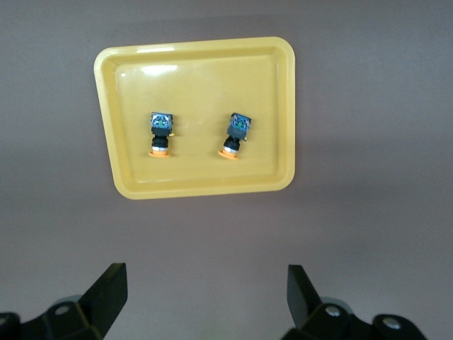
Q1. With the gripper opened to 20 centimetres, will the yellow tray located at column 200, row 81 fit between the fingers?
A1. no

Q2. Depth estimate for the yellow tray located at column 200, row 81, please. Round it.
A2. about 0.49 metres

